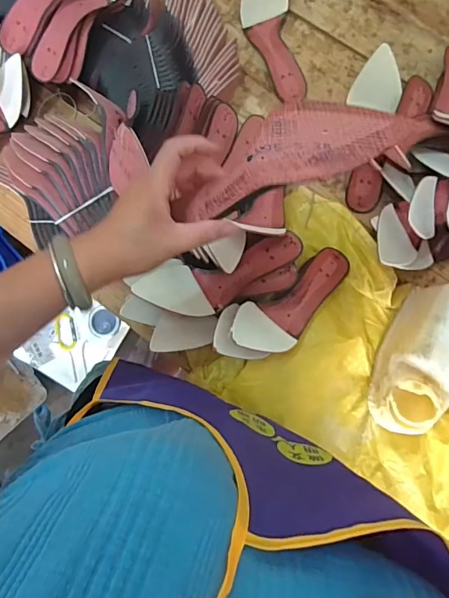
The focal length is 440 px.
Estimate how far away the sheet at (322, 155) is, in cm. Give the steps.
Endpoints: (176, 216), (434, 125)
True size ~ 22.0 cm
Size in pixels = sqrt((434 - 176)**2 + (216 - 125)**2) = 274 px
Depth = focal length * true size / size in pixels = 440 * 22.0 / 274 = 35.3 cm
